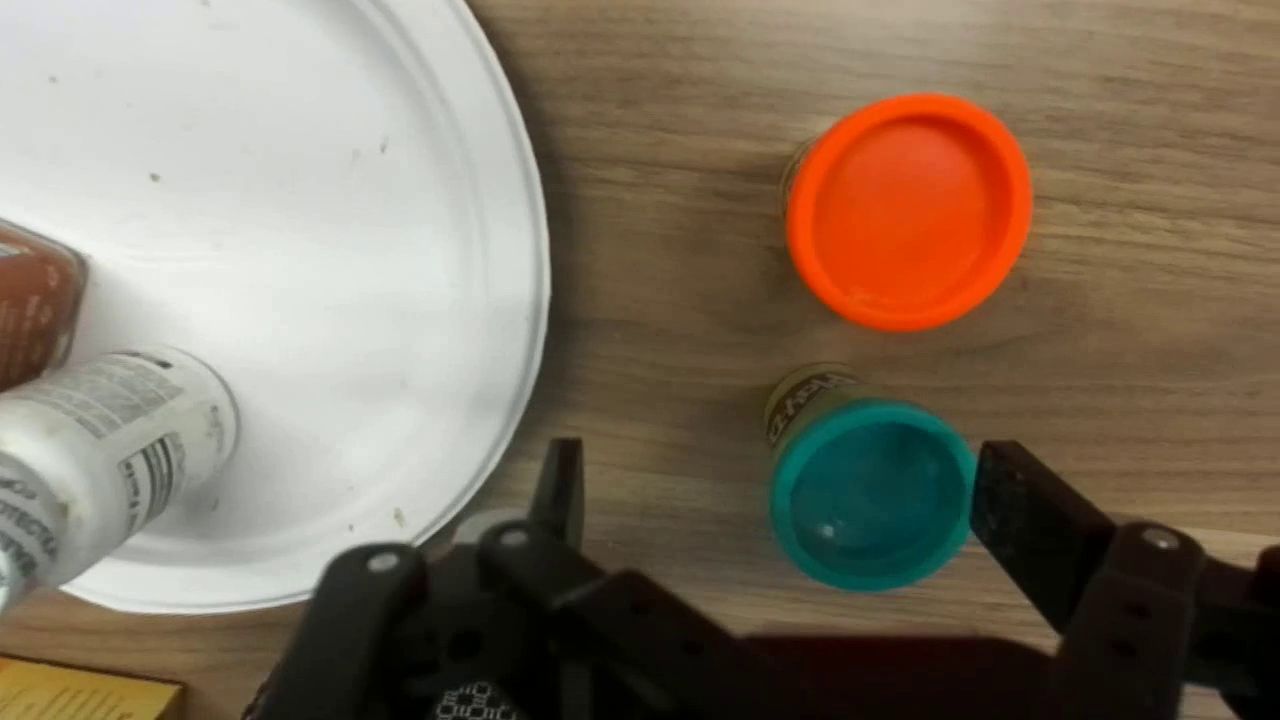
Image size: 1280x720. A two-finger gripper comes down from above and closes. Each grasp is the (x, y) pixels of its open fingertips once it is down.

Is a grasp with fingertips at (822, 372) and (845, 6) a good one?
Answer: No

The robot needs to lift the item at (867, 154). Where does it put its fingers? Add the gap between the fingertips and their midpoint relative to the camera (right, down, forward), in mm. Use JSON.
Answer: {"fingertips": [[799, 327], [951, 66]], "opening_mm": 71, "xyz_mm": [57, -40, 184]}

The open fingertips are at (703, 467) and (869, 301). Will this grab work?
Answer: No

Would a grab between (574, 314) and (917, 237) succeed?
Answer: No

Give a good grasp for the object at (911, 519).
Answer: [[727, 509], [958, 380]]

